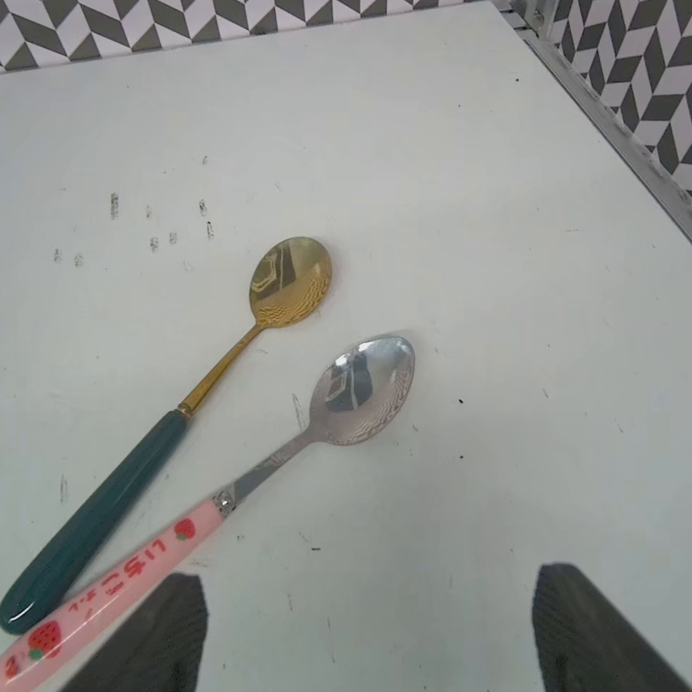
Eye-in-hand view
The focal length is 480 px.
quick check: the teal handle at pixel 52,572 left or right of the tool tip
left
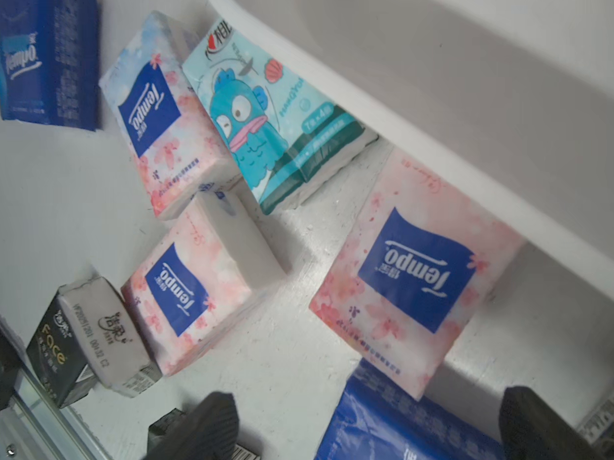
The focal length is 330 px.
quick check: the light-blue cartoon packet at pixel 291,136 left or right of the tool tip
left
